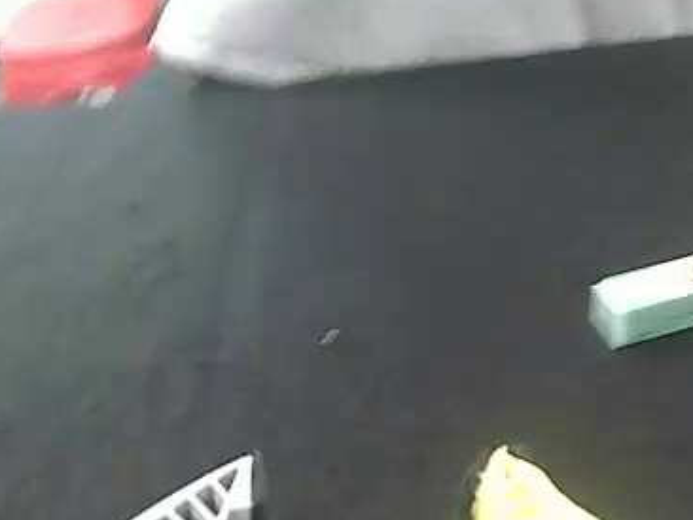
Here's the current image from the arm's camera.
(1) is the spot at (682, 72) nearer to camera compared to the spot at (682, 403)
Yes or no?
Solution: no
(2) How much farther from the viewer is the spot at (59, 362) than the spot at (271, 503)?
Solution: With the spot at (271, 503) set to zero depth, the spot at (59, 362) sits at 4.8 cm.
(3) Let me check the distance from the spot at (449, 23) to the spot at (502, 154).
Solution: The Euclidean distance from the spot at (449, 23) to the spot at (502, 154) measures 9.8 cm.
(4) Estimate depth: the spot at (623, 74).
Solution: The camera is separated from the spot at (623, 74) by 38.3 cm.
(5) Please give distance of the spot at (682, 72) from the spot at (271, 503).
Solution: Between the spot at (682, 72) and the spot at (271, 503), the distance is 26.3 cm.
